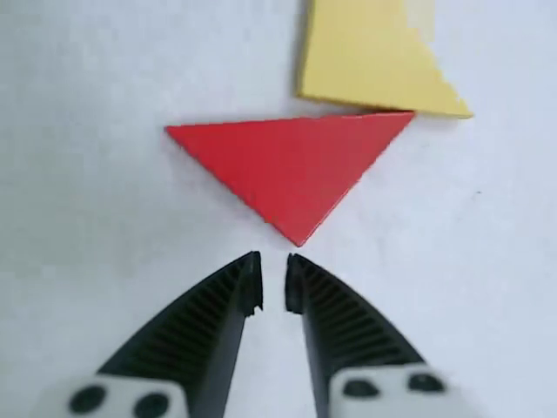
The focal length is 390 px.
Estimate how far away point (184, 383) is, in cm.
8.0
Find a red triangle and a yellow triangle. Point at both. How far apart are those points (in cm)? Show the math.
Red triangle: pixel (291, 167), depth ≈ 15.0 cm
Yellow triangle: pixel (366, 60), depth ≈ 15.0 cm
Gap across the image ≈ 5.0 cm
Depth gap = 15.0 - 15.0 = 0.0 cm
Total distance = sqrt(gap across the image^2 + depth gap^2) = sqrt(5.0^2 + 0.0^2) = 5.0 cm
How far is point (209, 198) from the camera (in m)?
0.156
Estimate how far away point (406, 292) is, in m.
0.164
